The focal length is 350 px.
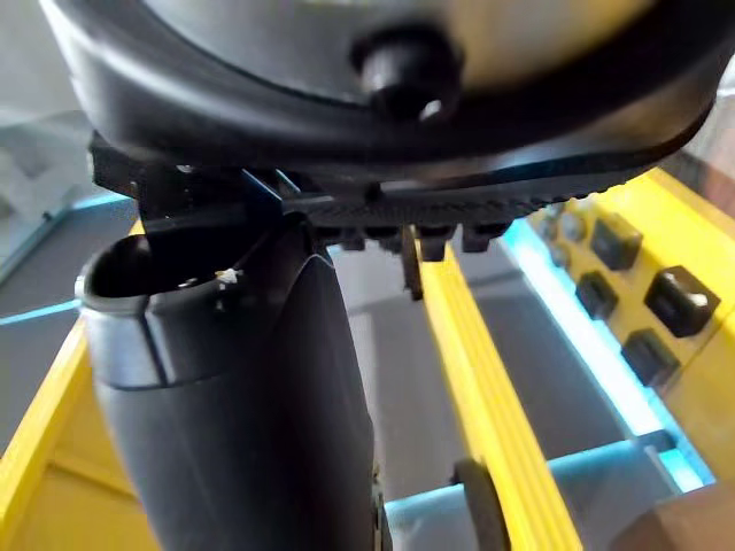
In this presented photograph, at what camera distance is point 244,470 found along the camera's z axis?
53 mm

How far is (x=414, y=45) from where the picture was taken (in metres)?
0.04

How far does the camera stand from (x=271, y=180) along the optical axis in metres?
0.07

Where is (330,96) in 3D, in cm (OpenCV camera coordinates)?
(-0.6, -2.6, 5.0)

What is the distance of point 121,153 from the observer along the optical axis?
64 millimetres

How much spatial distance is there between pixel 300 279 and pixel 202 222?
0.02 m

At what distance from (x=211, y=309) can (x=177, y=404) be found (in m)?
0.01

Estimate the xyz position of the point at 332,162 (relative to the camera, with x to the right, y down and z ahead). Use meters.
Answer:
(-0.007, -0.019, 0.055)

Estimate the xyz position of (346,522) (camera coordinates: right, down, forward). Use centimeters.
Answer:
(-0.6, 5.0, 7.1)

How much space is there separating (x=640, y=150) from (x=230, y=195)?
7.2 cm

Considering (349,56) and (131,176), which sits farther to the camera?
(131,176)

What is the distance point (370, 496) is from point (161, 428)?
5.6 centimetres

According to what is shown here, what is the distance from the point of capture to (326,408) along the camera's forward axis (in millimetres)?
67

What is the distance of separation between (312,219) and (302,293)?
2.2 cm

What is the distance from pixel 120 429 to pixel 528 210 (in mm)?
80

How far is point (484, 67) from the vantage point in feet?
0.15

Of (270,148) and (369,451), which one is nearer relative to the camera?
(270,148)

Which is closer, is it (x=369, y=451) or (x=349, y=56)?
(x=349, y=56)

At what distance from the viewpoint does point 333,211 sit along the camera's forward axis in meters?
0.07

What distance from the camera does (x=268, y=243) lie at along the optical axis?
59 mm

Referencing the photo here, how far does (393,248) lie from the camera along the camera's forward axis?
0.361 ft
